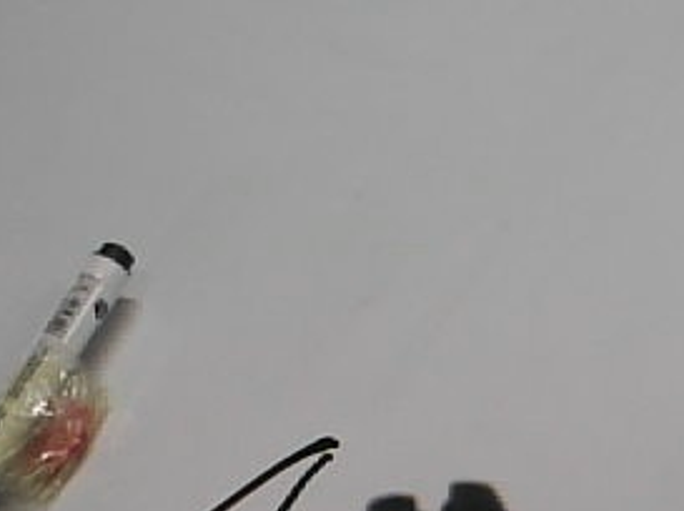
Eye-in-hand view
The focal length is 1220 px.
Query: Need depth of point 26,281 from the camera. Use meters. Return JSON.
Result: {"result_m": 0.493}
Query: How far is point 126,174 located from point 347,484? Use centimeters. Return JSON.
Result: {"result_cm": 18.6}
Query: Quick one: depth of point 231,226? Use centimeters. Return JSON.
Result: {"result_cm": 47.4}
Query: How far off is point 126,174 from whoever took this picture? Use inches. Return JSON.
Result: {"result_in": 20.1}
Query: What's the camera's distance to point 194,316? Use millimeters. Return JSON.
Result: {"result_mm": 453}
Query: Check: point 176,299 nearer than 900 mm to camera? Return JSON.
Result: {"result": true}
